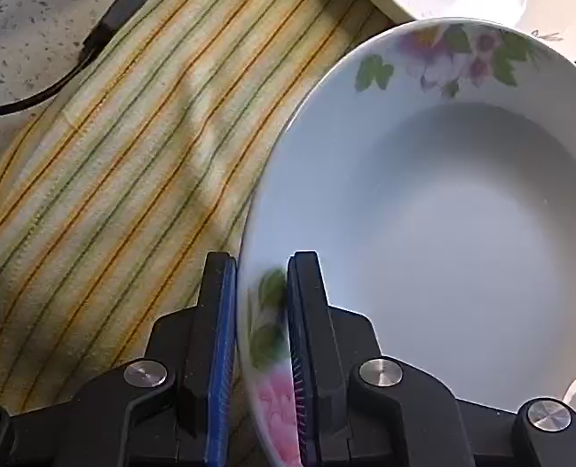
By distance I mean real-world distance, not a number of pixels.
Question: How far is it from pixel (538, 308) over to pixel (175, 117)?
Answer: 148 mm

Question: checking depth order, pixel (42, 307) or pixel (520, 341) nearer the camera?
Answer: pixel (42, 307)

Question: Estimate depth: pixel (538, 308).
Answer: 186 mm

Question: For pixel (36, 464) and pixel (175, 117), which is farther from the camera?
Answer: pixel (175, 117)

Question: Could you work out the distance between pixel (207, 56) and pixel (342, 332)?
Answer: 126 mm

